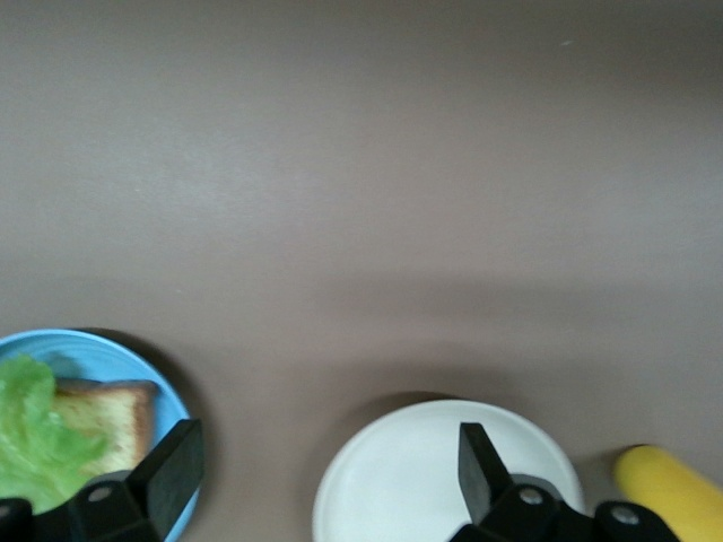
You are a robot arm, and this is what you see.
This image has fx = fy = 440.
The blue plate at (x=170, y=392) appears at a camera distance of 31.1 centimeters.
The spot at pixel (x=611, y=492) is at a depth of 34.7 centimeters.
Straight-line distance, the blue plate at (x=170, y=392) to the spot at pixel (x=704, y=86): 44.6 centimeters.
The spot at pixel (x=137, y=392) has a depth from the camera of 31.6 centimeters.
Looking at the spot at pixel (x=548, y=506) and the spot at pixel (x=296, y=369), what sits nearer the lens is the spot at pixel (x=548, y=506).
